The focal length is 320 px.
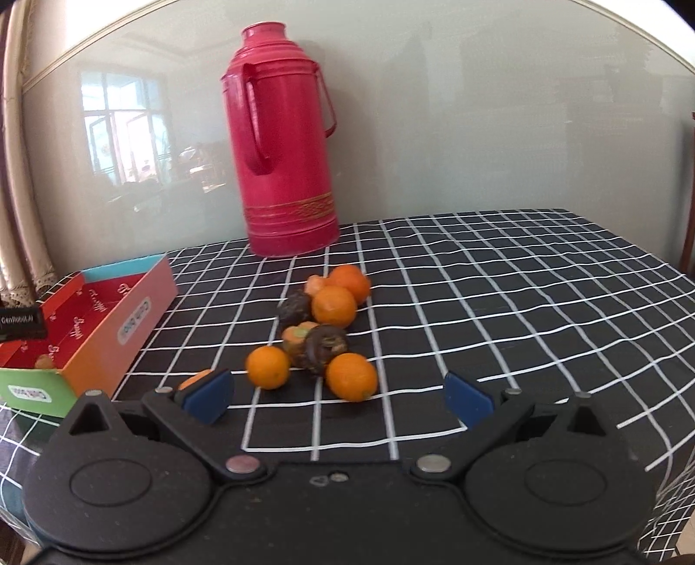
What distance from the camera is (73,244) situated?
0.569 meters

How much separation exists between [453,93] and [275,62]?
0.325 m

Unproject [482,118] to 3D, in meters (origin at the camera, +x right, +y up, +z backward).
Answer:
(0.264, 0.326, -0.490)

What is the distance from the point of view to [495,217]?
0.521 metres

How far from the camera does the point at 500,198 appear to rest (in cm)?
55.7

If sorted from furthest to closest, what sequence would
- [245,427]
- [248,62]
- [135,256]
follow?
[135,256], [248,62], [245,427]

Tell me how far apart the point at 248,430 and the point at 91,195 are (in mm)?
660

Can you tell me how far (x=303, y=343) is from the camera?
22.5 cm

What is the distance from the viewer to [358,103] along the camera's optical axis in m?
0.483

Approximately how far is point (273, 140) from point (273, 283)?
186mm

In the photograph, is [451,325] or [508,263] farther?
[508,263]

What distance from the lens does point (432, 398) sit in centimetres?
19.7

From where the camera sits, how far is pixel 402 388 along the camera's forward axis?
0.688 feet

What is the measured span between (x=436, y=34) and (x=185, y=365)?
0.631 m

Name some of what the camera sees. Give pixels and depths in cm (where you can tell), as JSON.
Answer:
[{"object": "box", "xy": [130, 322], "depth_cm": 26.9}, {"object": "fruit", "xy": [44, 362]}, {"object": "black checked cloth", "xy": [500, 304], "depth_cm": 28.2}, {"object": "tall red thermos", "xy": [285, 144], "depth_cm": 38.7}]

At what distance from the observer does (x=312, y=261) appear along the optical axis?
0.425 m

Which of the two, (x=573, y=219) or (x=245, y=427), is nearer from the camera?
(x=245, y=427)

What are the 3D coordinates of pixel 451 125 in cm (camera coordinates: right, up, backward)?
(20.2, 30.4, -49.9)
